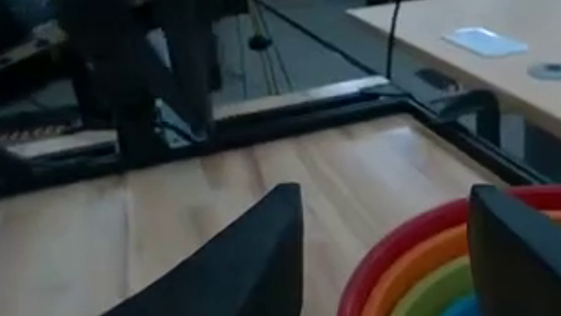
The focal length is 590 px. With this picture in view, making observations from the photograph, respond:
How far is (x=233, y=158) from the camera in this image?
2.478 ft

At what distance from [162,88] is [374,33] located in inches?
37.82

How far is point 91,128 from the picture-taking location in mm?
872

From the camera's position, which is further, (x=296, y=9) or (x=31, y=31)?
(x=296, y=9)

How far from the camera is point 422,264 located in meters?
0.347

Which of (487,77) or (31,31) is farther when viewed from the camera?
(487,77)

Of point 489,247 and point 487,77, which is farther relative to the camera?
point 487,77

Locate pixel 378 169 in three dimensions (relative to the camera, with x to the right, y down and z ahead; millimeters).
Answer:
(113, 13, 673)

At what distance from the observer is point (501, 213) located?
9.0 centimetres

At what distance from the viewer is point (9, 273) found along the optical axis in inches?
22.88

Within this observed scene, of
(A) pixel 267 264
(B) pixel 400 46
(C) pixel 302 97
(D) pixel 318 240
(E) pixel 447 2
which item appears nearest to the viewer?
(A) pixel 267 264

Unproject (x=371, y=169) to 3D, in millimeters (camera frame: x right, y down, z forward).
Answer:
(105, 13, 676)

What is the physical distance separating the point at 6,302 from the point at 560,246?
0.547 meters

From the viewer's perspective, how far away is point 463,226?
371 mm

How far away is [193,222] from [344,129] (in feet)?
0.884

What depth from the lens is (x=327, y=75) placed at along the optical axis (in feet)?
10.216

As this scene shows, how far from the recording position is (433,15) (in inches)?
47.56

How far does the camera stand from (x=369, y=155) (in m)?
0.707

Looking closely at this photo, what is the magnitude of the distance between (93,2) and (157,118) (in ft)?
1.716

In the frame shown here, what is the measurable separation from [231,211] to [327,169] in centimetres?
12.9

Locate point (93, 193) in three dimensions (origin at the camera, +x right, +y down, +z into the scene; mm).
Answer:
(-217, 40, 715)

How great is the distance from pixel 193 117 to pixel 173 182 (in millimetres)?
460

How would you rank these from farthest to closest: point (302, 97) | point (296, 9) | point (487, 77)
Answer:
point (296, 9), point (302, 97), point (487, 77)
